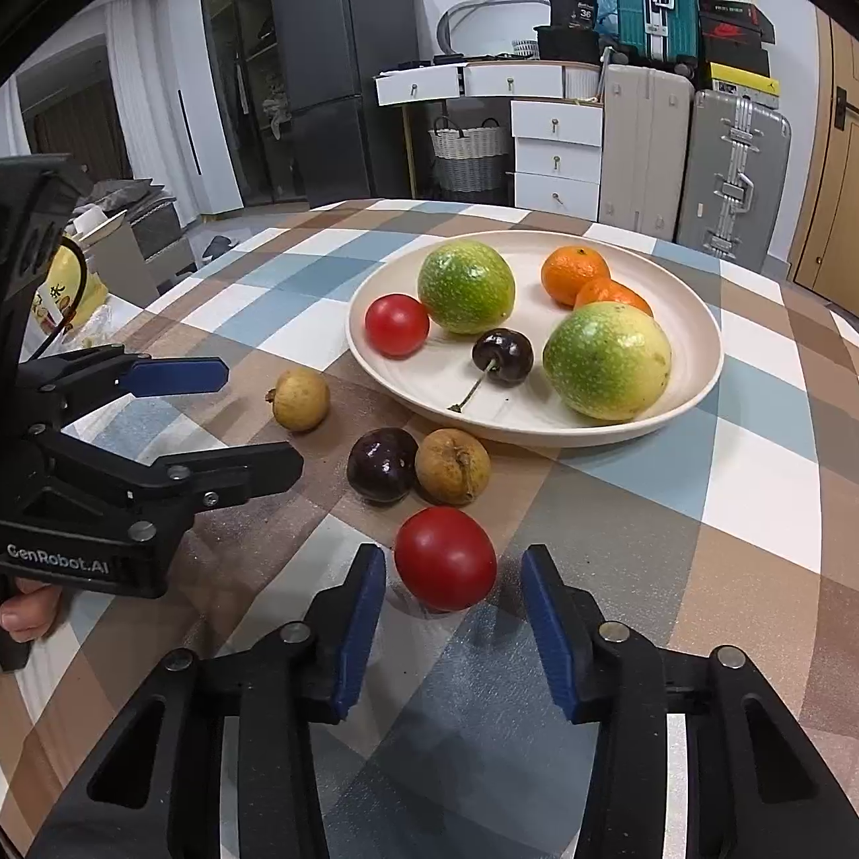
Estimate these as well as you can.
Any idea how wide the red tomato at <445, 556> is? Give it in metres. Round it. 0.03 m
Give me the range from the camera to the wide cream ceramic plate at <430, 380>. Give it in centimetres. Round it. 19 cm
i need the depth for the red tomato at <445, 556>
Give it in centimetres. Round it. 11 cm
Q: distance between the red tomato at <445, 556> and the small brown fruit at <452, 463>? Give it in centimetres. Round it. 4 cm
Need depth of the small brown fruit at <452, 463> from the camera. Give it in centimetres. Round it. 13 cm
